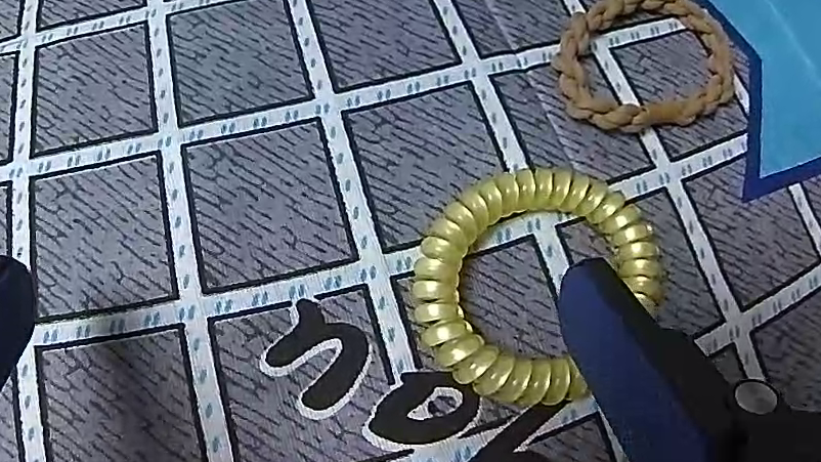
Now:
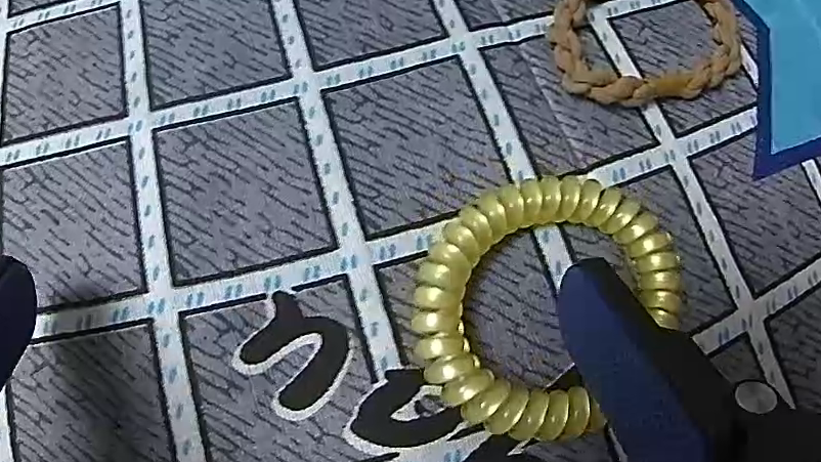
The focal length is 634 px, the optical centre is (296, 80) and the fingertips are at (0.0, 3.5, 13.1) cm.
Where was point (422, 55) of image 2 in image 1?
[436, 80]
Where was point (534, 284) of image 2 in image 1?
[538, 295]
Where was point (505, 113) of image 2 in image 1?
[513, 136]
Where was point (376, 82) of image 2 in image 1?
[393, 105]
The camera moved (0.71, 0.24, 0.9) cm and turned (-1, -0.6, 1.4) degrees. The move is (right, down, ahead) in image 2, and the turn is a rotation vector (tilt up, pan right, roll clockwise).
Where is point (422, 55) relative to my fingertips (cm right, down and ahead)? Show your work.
Same point in image 1: (436, 80)
Lens distortion: small
With the camera's turn undone = (436, 80) rotated by (1, 0.6, -1.4) degrees = (443, 65)
Parallax in x = 443 - 422 = 21 px
Pixels from centre = 443 - 296 = 147 px
Depth = (focal length * move right - pixels from centre * move ahead) / parallax = (634 * 0.71 - 147 * 0.9) / 21 = (450.14 - 132.3) / 21 = 317.84 / 21 = 15.1 cm
Right of the camera = (x - centre x) * depth / focal length = (422 - 296) * 15.1 / 634 = 3.0 cm
Down from the camera = (y - centre y) * depth / focal length = (55 - 80) * 15.1 / 634 = -0.6 cm
From the fingertips = (right, down, depth) - fingertips = (3.0, -0.6, 15.1) - (0.0, 3.5, 13.1) = (3.0, -4.1, 2.0) cm
Would the fingertips close on that exact spot? no
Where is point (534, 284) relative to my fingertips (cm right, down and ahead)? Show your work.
Same point in image 1: (538, 295)
Lens distortion: too large to triangulate
Depth by eye ~ 11.5 cm
Right of the camera ~ 4.7 cm
Down from the camera ~ 4.1 cm
From the fingertips = (right, down, depth) - fingertips = (4.7, 4.1, 11.5) - (0.0, 3.5, 13.1) = (4.7, 0.6, -1.6) cm
Would the fingertips close on that exact spot? maybe
